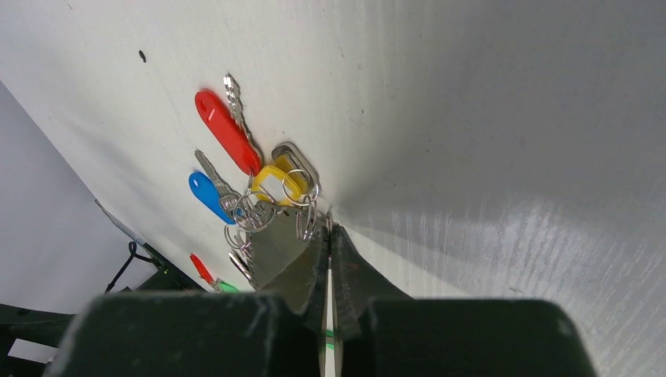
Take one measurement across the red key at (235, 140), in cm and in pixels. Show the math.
True size: about 4.8 cm
Endpoints: (198, 92), (258, 171)
Size in pixels = sqrt((258 - 198)^2 + (171 - 92)^2) = 99 px
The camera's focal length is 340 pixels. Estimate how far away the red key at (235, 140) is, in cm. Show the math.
Depth = focal length * true size / size in pixels = 340 * 4.8 / 99 = 16.5 cm
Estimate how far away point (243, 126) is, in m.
0.16
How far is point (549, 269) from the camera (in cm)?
10.4
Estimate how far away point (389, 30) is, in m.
0.09
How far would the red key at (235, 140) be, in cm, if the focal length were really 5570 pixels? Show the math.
Depth = focal length * true size / size in pixels = 5570 * 4.8 / 99 = 270.1 cm
